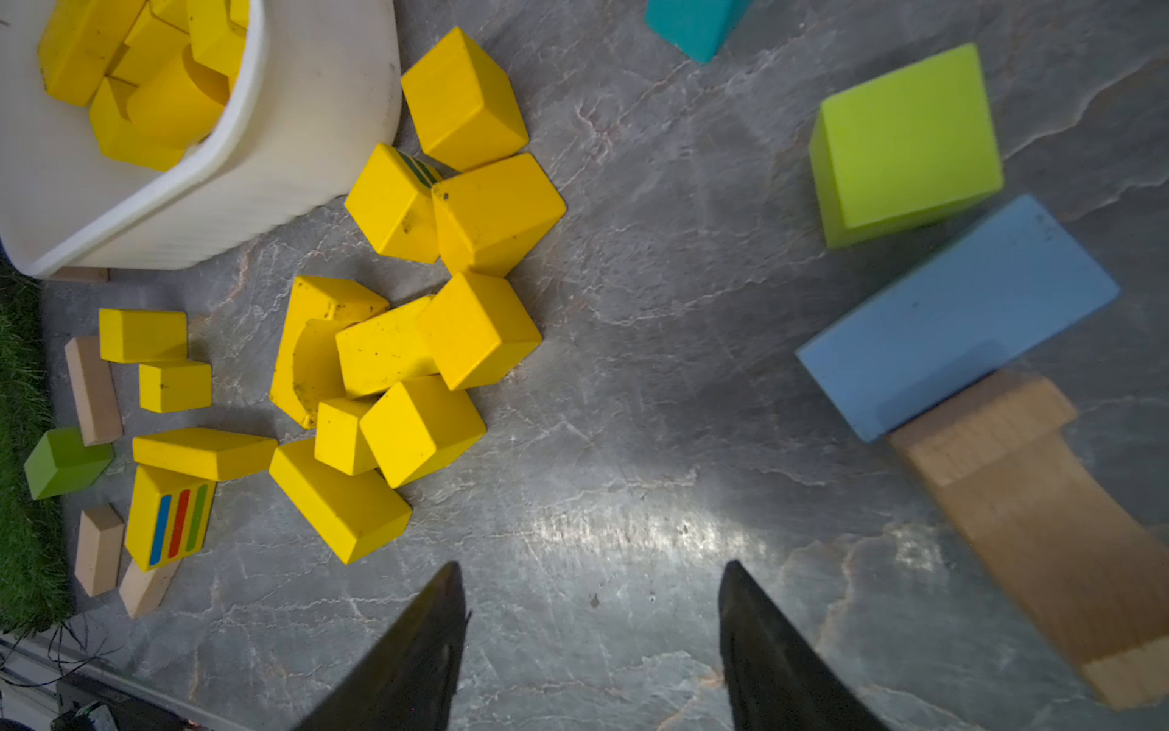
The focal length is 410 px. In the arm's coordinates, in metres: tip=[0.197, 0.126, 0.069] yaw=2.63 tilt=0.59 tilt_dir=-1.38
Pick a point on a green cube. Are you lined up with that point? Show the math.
Green cube: at (903, 150)
Spot straight below the gripper: (654, 500)
Error right in the picture ~ 0.064 m
Error up in the picture ~ 0.094 m
Picture right, in the arm's axes = (cos(yaw), sin(yaw)) = (cos(2.63), sin(2.63)) = (-0.872, 0.490)
Picture up, in the arm's axes = (-sin(yaw), cos(yaw)) = (-0.490, -0.872)
Move = error right * picture right + error up * picture up = 0.064 * (-0.872, 0.490) + 0.094 * (-0.490, -0.872) = (-0.102, -0.051) m
Target = tip + move = (0.197, 0.126) + (-0.102, -0.051) = (0.095, 0.075) m
Length of the move = sqrt((-0.102)**2 + (-0.051)**2) = 0.114 m
Lined up (within 0.02 m)? 0.114 >= 0.02, so no
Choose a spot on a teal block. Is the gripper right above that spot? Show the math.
Teal block: at (691, 26)
Spot straight below the gripper: (654, 500)
Error right in the picture ~ 0.013 m
Error up in the picture ~ 0.148 m
Picture right, in the arm's axes = (cos(yaw), sin(yaw)) = (cos(2.63), sin(2.63)) = (-0.872, 0.490)
Picture up, in the arm's axes = (-sin(yaw), cos(yaw)) = (-0.490, -0.872)
Move = error right * picture right + error up * picture up = 0.013 * (-0.872, 0.490) + 0.148 * (-0.490, -0.872) = (-0.084, -0.123) m
Target = tip + move = (0.197, 0.126) + (-0.084, -0.123) = (0.113, 0.003) m
Length of the move = sqrt((-0.084)**2 + (-0.123)**2) = 0.149 m
Lined up (within 0.02 m)? 0.149 >= 0.02, so no
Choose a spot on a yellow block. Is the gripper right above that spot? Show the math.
Yellow block: at (460, 97)
Spot straight below the gripper: (654, 500)
Error right in the picture ~ -0.061 m
Error up in the picture ~ 0.131 m
Picture right, in the arm's axes = (cos(yaw), sin(yaw)) = (cos(2.63), sin(2.63)) = (-0.872, 0.490)
Picture up, in the arm's axes = (-sin(yaw), cos(yaw)) = (-0.490, -0.872)
Move = error right * picture right + error up * picture up = -0.061 * (-0.872, 0.490) + 0.131 * (-0.490, -0.872) = (-0.011, -0.144) m
Target = tip + move = (0.197, 0.126) + (-0.011, -0.144) = (0.186, -0.018) m
Length of the move = sqrt((-0.011)**2 + (-0.144)**2) = 0.144 m
Lined up (within 0.02 m)? 0.144 >= 0.02, so no
